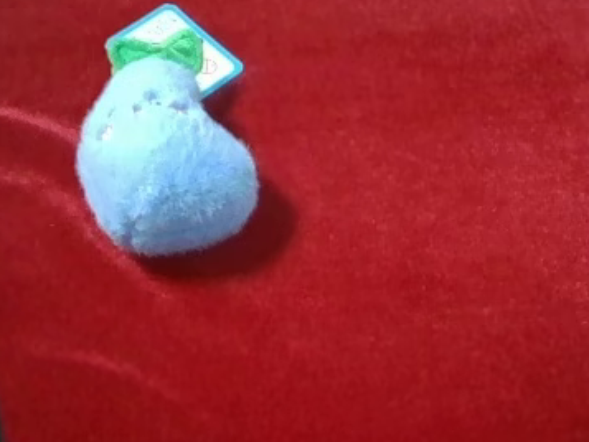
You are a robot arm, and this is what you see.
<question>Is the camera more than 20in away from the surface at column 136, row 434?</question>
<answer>nope</answer>
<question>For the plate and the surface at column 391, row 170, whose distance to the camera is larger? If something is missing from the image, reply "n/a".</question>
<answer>n/a</answer>
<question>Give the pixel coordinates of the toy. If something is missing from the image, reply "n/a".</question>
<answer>column 165, row 169</answer>
